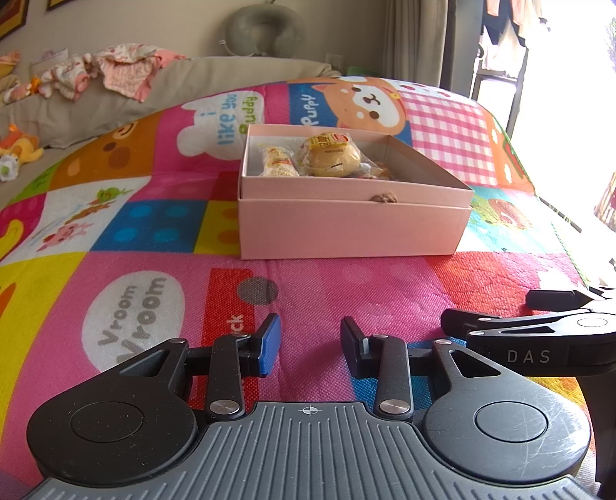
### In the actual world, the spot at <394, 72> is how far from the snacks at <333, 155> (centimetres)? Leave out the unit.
82.9

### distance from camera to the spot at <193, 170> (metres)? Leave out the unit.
0.361

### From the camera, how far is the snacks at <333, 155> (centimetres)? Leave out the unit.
27.8

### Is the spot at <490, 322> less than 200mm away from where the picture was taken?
yes

